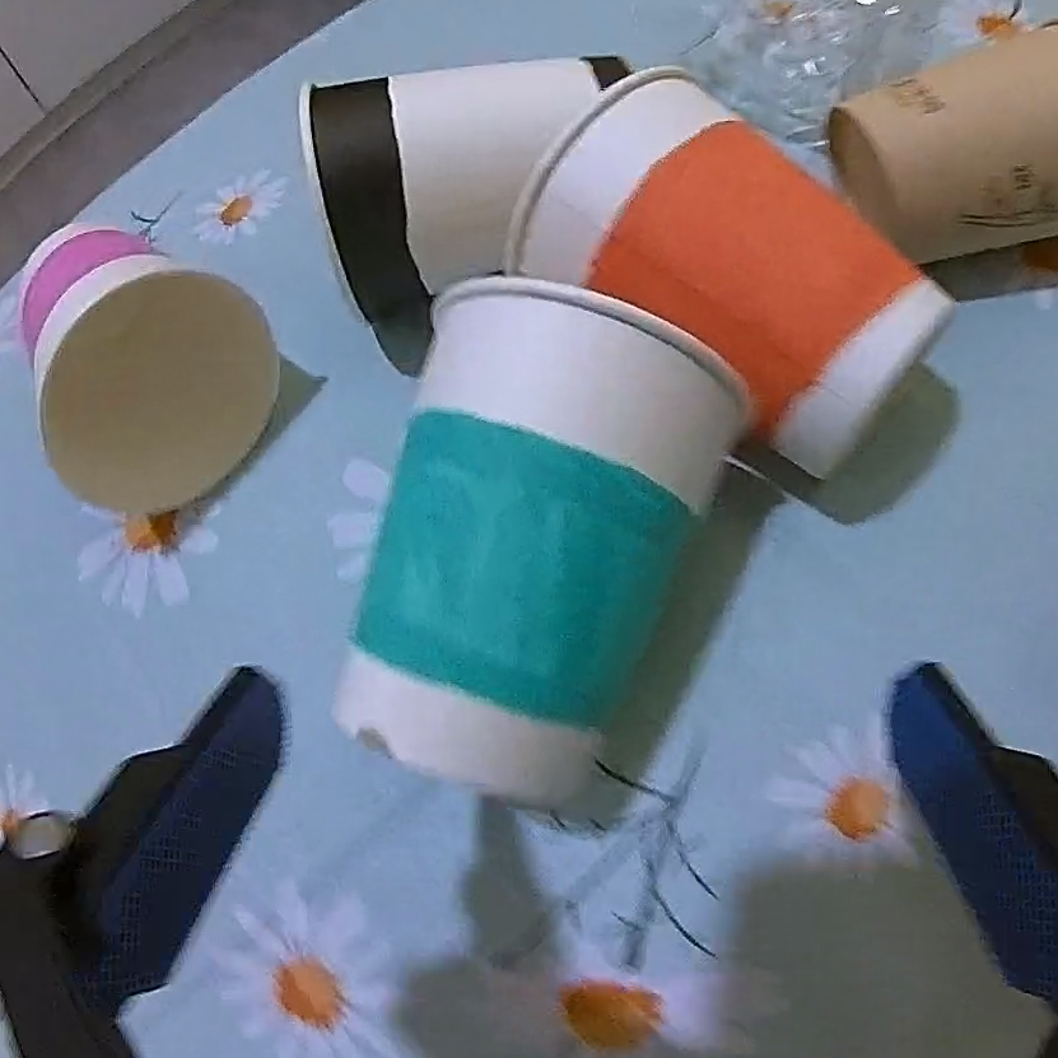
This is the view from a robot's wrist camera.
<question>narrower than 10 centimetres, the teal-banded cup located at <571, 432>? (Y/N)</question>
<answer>Y</answer>
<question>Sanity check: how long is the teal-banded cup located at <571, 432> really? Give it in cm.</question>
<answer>9.3</answer>
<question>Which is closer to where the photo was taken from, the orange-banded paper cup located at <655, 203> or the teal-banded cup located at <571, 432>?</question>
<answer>teal-banded cup</answer>
